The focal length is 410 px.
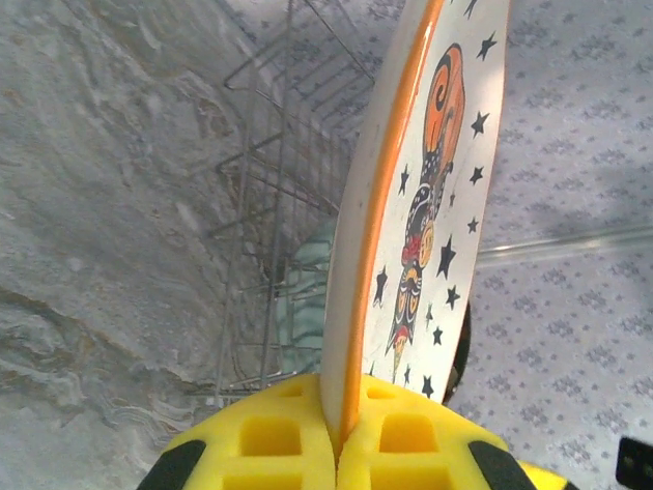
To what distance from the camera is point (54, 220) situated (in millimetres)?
304

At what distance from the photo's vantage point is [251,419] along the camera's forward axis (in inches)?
2.76

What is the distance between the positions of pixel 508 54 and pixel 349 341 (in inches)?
22.66

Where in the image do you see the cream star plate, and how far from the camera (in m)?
(420, 202), 0.154 m

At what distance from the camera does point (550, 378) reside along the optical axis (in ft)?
2.659

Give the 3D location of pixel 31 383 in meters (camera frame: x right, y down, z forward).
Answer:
(-0.201, 0.095, 0.277)

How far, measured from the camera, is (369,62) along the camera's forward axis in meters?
0.560

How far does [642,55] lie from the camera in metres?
0.499

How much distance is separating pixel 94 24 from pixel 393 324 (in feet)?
1.238

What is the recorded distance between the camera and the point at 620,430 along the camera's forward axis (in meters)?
0.713

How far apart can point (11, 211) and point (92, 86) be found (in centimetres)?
12.9

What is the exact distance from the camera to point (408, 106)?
6.4cm

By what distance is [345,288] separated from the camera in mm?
65

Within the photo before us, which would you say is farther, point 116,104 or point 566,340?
point 566,340

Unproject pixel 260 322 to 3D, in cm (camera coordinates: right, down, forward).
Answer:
(-7.4, 8.8, 45.9)

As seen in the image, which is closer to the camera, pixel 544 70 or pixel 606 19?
pixel 606 19

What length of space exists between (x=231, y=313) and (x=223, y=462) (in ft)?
1.253

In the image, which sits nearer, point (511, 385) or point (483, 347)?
point (511, 385)
